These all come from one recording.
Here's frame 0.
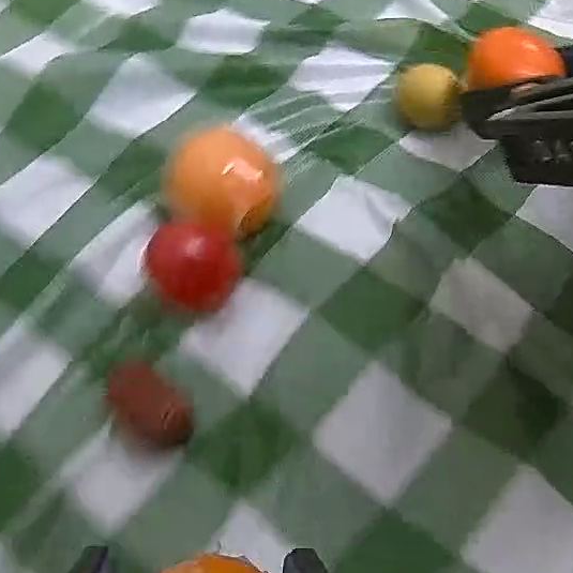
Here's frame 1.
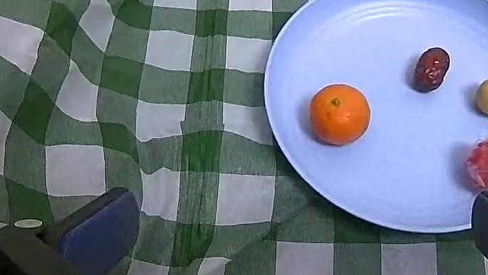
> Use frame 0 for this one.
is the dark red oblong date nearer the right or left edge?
left
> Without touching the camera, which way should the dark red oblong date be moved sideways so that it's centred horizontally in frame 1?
left
